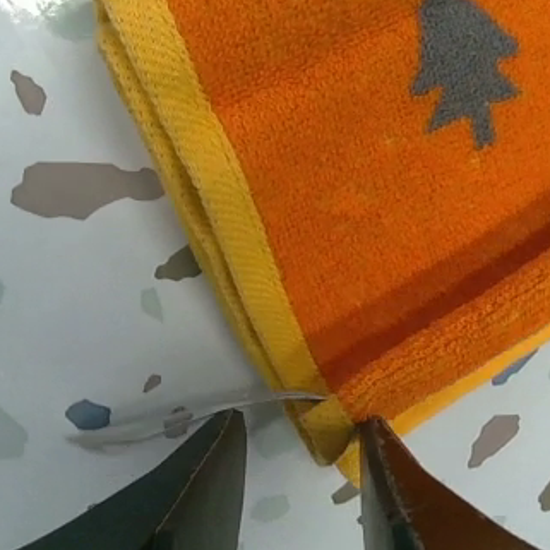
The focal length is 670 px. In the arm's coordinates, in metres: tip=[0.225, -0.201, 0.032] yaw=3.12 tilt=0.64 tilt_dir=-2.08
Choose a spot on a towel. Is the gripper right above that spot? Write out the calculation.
Towel: at (437, 122)
Spot straight below the gripper: (290, 413)
Offset right in the image ≈ 0.033 m
Offset up in the image ≈ 0.066 m
Image right, in the arm's axes = (cos(yaw), sin(yaw)) = (cos(3.12), sin(3.12)) = (-1.000, 0.022)
Image up, in the arm's axes = (-sin(yaw), cos(yaw)) = (-0.022, -1.000)
Move = offset right · image right + offset up · image up = 0.033 · (-1.000, 0.022) + 0.066 · (-0.022, -1.000) = (-0.034, -0.065) m
Target = tip + move = (0.225, -0.201) + (-0.034, -0.065) = (0.191, -0.266) m
Length of the move = √((-0.034)² + (-0.065)²) = 0.073 m
Lined up (within 0.02 m)? 0.073 ≥ 0.02, so no
